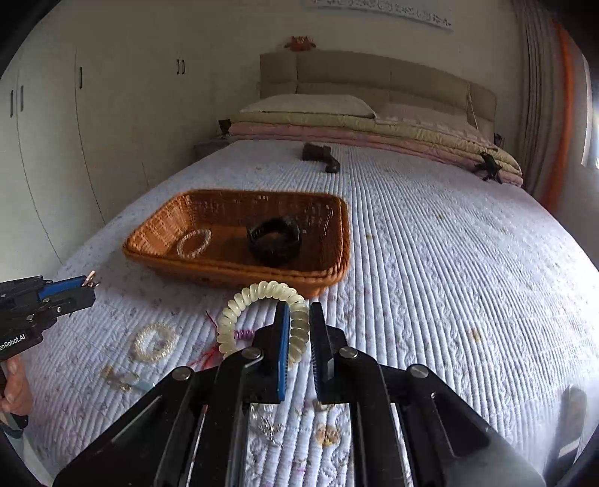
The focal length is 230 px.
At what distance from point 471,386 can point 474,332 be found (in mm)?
75

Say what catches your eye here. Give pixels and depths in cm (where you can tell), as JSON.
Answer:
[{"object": "quilted bed", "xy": [449, 281], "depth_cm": 28.4}, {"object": "folded blankets", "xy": [374, 127], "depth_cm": 95.2}, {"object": "cream coil hair tie", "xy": [236, 311]}, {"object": "red cord", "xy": [204, 360]}]

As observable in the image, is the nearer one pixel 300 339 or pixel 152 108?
pixel 300 339

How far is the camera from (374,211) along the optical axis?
444 mm

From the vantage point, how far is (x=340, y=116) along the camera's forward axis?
97.5 cm

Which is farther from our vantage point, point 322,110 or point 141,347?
point 322,110

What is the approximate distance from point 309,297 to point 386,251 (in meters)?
0.16

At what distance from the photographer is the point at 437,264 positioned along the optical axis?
0.31 metres

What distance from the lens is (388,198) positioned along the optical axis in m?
0.50

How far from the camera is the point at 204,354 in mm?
201

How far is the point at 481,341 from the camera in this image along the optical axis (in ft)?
0.65

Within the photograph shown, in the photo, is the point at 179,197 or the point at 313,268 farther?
the point at 179,197

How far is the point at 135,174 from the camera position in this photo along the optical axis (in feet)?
3.56

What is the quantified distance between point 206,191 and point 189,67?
1.67 meters

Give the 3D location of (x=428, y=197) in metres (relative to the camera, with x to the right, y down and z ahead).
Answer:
(0.338, -0.135, 0.526)

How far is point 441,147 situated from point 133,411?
1.29 meters

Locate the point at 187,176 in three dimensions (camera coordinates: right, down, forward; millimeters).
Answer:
(-342, -223, 624)

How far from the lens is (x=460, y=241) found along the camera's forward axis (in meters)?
0.37
